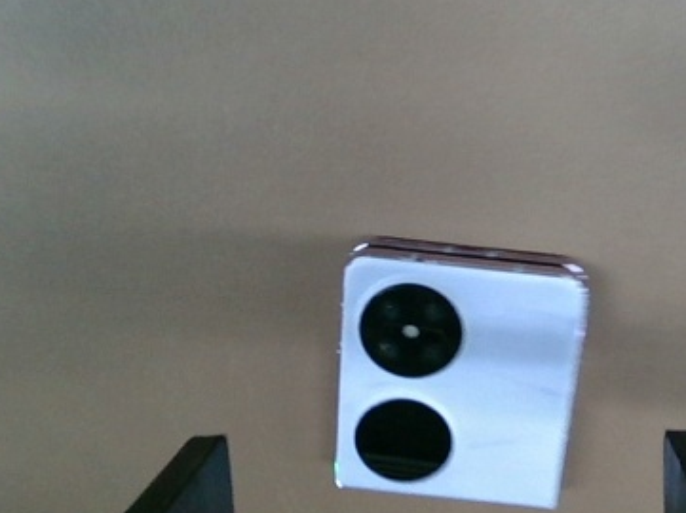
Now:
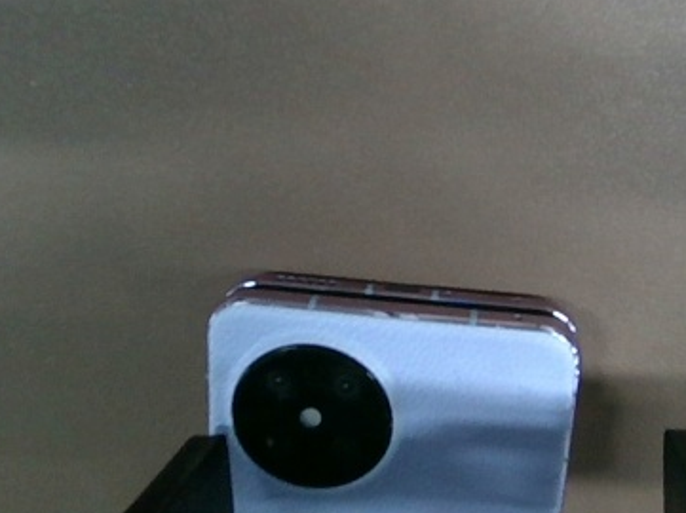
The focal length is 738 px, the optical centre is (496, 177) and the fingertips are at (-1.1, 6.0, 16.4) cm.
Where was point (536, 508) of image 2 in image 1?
[559, 396]
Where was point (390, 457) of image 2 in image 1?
[461, 359]
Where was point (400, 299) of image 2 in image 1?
[469, 255]
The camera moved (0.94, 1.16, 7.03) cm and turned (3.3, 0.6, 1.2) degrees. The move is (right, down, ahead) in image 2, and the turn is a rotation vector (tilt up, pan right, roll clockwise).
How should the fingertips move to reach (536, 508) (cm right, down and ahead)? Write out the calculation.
Match in image 1: (559, 396)
Lens distortion: small
With the camera's turn undone = (559, 396) rotated by (-3.3, -0.6, -1.2) degrees = (557, 442)
Parallax in y = 442 − 508 = -66 px
Pixels from centre = 442 − 177 = 265 px
Depth = (focal length × move down − pixels from centre × move ahead) ÷ parallax = (738 × 1.16 − 265 × 7.03) ÷ (-66) = (856.08 − 1862.95) ÷ (-66) = -1006.87 ÷ (-66) = 15.3 cm
Right of the camera = (x − centre x) × depth ÷ focal length = (536 − 496) × 15.3 ÷ 738 = 0.8 cm
Down from the camera = (y − centre y) × depth ÷ focal length = (508 − 177) × 15.3 ÷ 738 = 6.9 cm
From the fingertips = (right, down, depth) − fingertips = (0.8, 6.9, 15.3) − (-1.1, 6.0, 16.4) = (1.9, 0.9, -1.1) cm
Between the fingers? yes
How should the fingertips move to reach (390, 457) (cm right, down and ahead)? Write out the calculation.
Match in image 1: (461, 359)
Lens distortion: small
With the camera's turn undone = (461, 359) rotated by (-3.3, -0.6, -1.2) degrees = (457, 406)
Parallax in x = 457 − 390 = 67 px
Pixels from centre = 457 − 496 = -39 px
Depth = (focal length × move right − pixels from centre × move ahead) ÷ parallax = (738 × 0.94 − (-39) × 7.03) ÷ 67 = (693.72 − (-274.17)) ÷ 67 = 967.89 ÷ 67 = 14.4 cm
Right of the camera = (x − centre x) × depth ÷ focal length = (390 − 496) × 14.4 ÷ 738 = -2.1 cm
Down from the camera = (y − centre y) × depth ÷ focal length = (457 − 177) × 14.4 ÷ 738 = 5.5 cm
From the fingertips = (right, down, depth) − fingertips = (-2.1, 5.5, 14.4) − (-1.1, 6.0, 16.4) = (-1.0, -0.5, -2.0) cm
Between the fingers? yes
